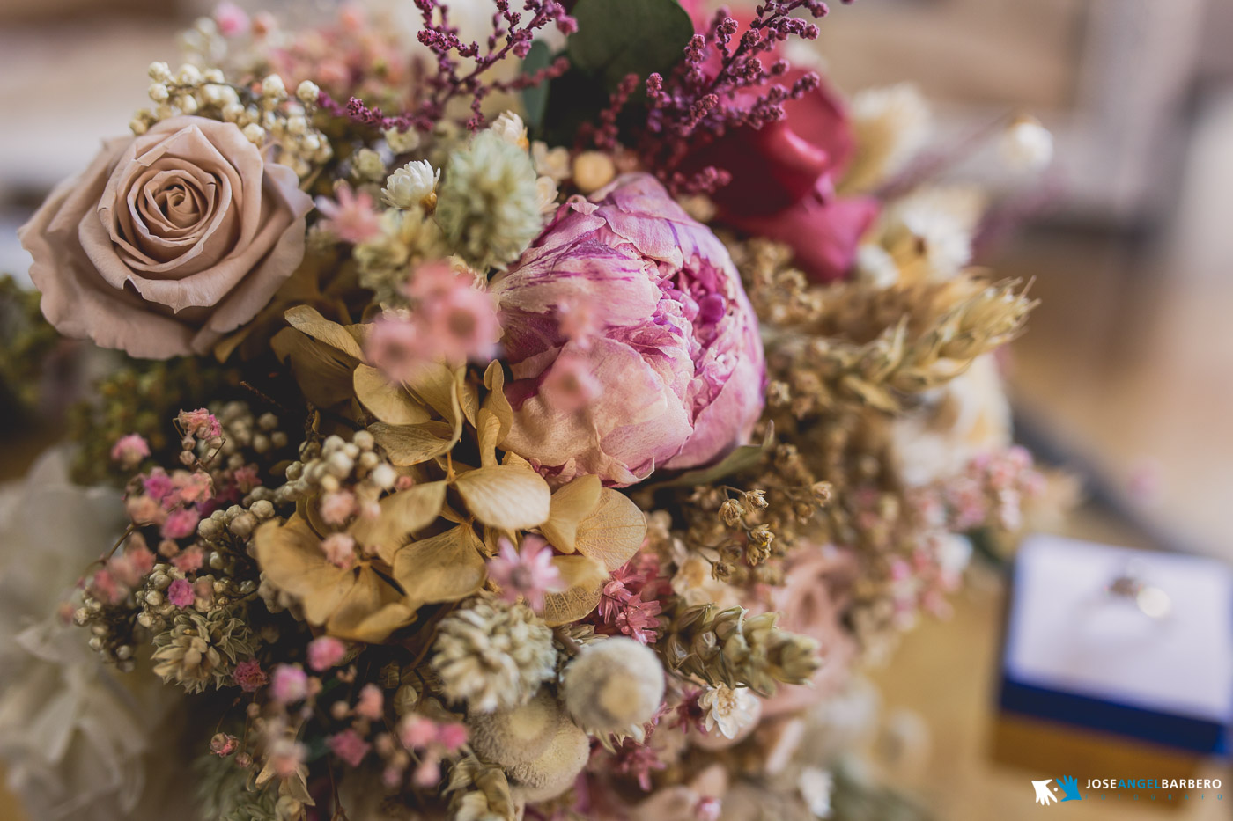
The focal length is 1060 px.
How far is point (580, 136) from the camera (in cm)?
23.7
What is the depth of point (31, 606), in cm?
25.7
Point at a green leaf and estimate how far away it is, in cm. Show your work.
Pixel: (724, 465)
Endpoints: (653, 487), (773, 443)
Span in pixels = √((773 − 653)² + (487 − 443)²) = 128 px
Real span ≈ 2.7 cm
Distance = focal length × real span ÷ span in pixels = 1060 × 2.7 ÷ 128 = 22.4 cm
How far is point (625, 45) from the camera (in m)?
0.229
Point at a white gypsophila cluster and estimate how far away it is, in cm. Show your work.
Pixel: (240, 111)
Endpoints: (150, 86), (327, 138)
Span in pixels = √((327 − 150)² + (138 − 86)²) = 184 px
Real span ≈ 3.9 cm
Distance = focal length × real span ÷ span in pixels = 1060 × 3.9 ÷ 184 = 22.5 cm
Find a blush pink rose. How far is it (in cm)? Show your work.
Pixel: (166, 238)
Endpoints: (40, 289), (298, 186)
Span in pixels = √((298 − 40)² + (289 − 186)²) = 278 px
Real span ≈ 5.5 cm
Distance = focal length × real span ÷ span in pixels = 1060 × 5.5 ÷ 278 = 21.0 cm
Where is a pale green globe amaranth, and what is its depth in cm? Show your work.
Pixel: (489, 201)
Endpoints: (487, 131), (490, 267)
Span in pixels = √((490 − 487)² + (267 − 131)²) = 136 px
Real span ≈ 2.2 cm
Distance = focal length × real span ÷ span in pixels = 1060 × 2.2 ÷ 136 = 17.1 cm
